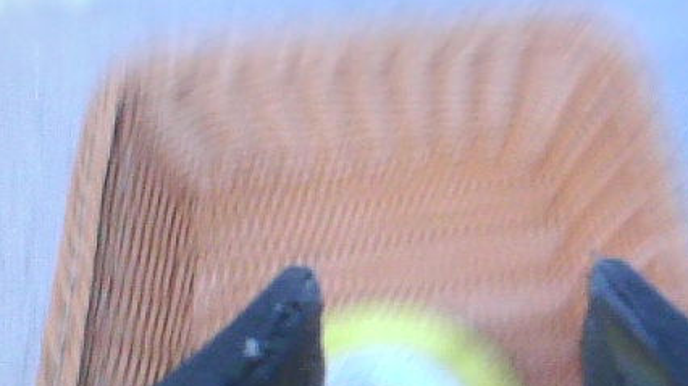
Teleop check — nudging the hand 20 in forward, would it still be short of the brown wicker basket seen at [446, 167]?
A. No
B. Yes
A.
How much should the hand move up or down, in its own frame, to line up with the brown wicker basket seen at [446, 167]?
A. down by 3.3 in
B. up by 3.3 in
A.
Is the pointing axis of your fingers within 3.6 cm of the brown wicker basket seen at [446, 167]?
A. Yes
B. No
B.
